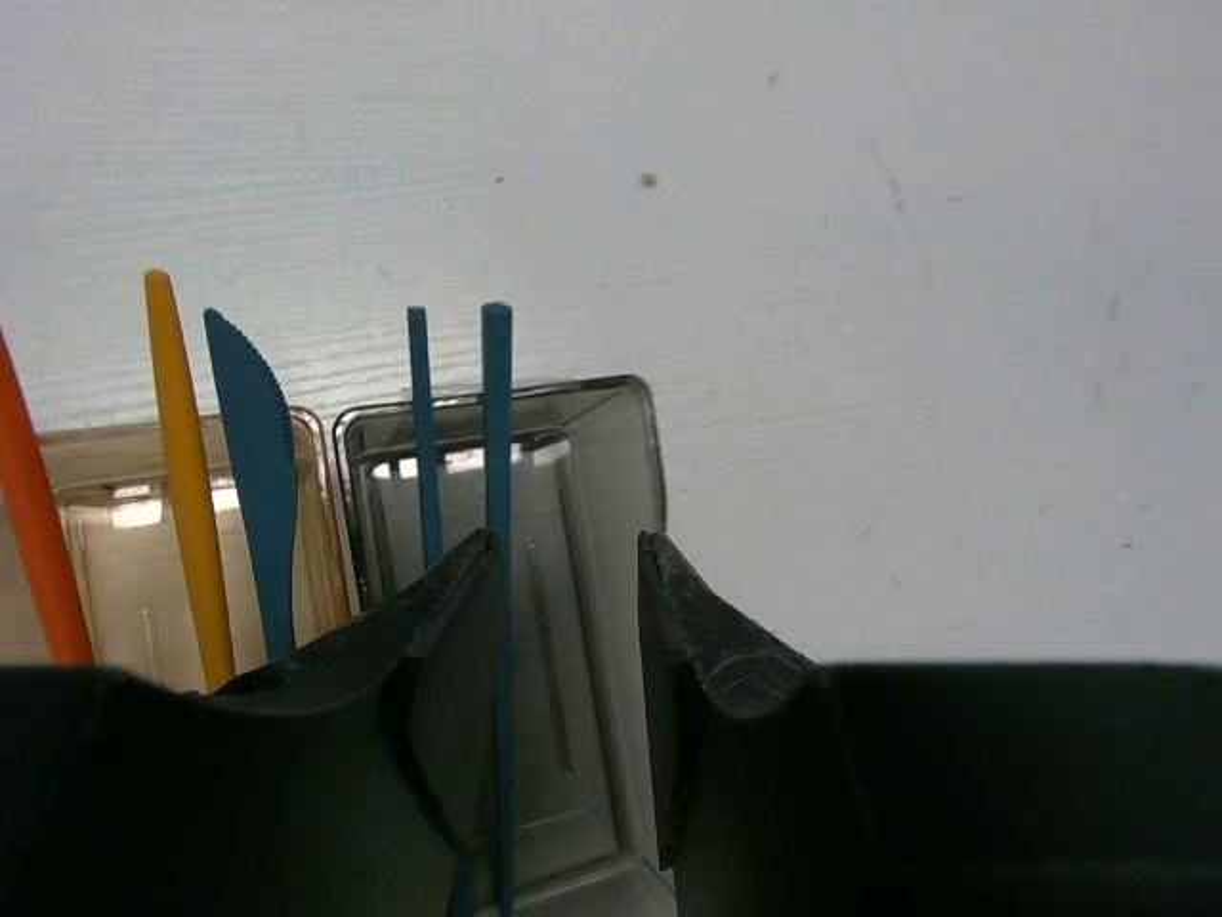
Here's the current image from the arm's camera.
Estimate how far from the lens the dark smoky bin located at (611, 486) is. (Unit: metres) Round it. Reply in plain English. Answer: Measured from the camera, the dark smoky bin located at (611, 486) is 0.26 m away.
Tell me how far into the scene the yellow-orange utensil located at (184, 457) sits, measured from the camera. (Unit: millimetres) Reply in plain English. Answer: The distance between the lens and the yellow-orange utensil located at (184, 457) is 160 mm.
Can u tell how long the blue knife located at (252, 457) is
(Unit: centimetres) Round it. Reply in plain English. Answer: Physically, the blue knife located at (252, 457) is about 7 cm in length.
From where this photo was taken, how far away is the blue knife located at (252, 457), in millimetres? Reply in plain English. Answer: In camera coordinates, the blue knife located at (252, 457) has a depth of 169 mm.
